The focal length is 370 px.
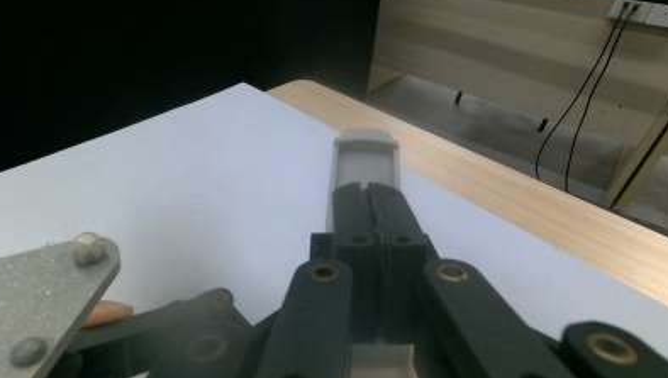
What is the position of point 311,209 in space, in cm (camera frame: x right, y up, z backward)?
(-1.9, -1.6, -29.9)

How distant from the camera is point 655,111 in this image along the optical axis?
1069 millimetres

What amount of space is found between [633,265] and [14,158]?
0.806 m

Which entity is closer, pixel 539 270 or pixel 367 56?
pixel 539 270

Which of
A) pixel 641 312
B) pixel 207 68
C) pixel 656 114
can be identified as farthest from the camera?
pixel 656 114

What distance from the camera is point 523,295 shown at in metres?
0.239

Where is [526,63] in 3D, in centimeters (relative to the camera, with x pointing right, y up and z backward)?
(63.2, 41.3, -121.2)

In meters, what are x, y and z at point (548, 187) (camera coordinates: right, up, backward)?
(0.207, 0.002, -0.356)

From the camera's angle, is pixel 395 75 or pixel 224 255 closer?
pixel 224 255

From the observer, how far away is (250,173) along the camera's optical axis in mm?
335

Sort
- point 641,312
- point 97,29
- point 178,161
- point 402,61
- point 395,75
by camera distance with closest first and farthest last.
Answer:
point 641,312
point 178,161
point 97,29
point 402,61
point 395,75

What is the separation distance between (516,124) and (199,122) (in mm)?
1628

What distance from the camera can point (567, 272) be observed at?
25.3 centimetres

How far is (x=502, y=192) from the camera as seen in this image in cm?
35.1

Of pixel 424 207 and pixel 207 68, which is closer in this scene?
pixel 424 207

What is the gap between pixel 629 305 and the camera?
0.766 feet

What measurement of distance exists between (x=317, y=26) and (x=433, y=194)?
2.692ft

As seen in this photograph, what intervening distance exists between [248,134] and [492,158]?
1.326 m

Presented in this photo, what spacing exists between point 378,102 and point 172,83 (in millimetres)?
1258

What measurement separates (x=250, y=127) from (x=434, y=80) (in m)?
1.231

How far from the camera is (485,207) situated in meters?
0.336

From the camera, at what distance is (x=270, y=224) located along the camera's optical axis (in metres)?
0.286

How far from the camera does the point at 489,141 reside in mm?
1583
